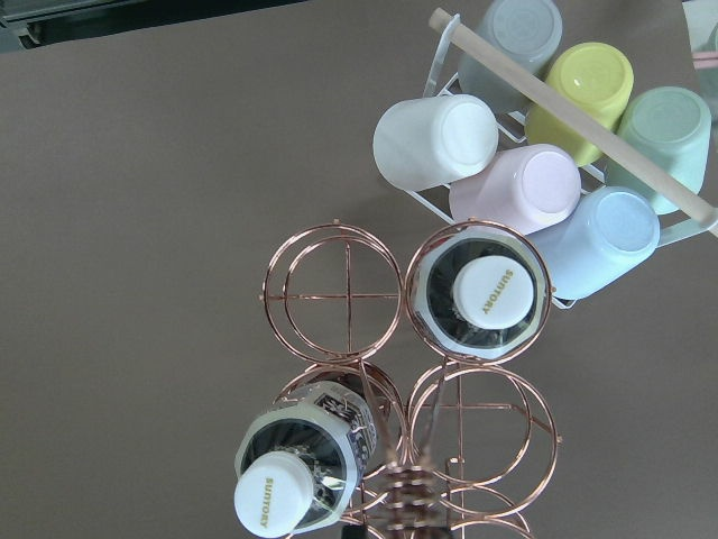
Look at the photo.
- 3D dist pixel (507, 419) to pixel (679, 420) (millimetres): 171
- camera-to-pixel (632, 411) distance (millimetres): 520
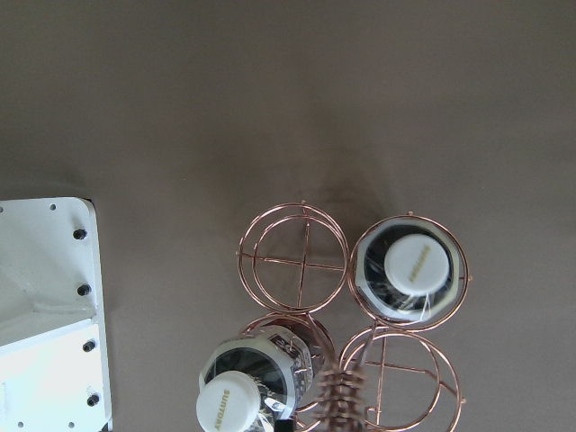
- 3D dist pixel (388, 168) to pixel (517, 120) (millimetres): 134
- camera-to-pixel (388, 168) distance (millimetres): 427
